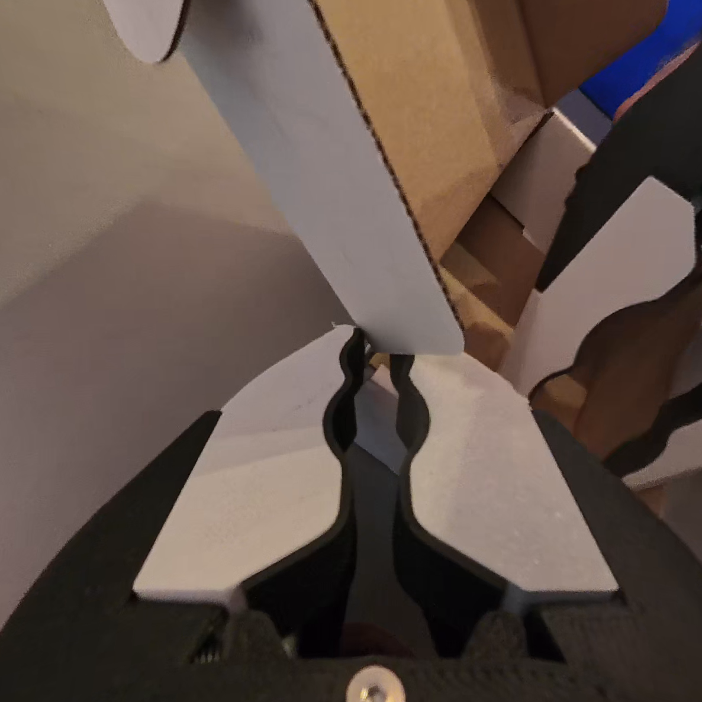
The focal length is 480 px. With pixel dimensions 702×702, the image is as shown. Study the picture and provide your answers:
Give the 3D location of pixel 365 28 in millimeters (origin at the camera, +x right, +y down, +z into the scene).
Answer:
(4, -82, 124)

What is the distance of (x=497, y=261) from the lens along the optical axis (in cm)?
23.0

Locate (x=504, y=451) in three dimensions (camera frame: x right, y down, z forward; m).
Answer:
(0.028, 0.018, 0.083)

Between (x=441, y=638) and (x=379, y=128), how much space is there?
16.4 centimetres

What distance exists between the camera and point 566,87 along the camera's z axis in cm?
18.7

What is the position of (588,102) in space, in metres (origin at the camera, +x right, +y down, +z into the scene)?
(0.164, -0.170, 0.323)

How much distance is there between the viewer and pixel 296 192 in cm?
9.3

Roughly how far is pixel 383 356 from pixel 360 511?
6.4 centimetres

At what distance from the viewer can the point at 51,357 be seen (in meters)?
0.154

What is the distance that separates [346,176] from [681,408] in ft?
0.423

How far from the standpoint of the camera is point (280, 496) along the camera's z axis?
76 mm

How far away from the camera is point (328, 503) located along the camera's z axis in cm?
7.4

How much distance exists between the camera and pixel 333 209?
0.294 feet

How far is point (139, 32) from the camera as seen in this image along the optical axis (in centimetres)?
7.8

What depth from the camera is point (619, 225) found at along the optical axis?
0.398 ft
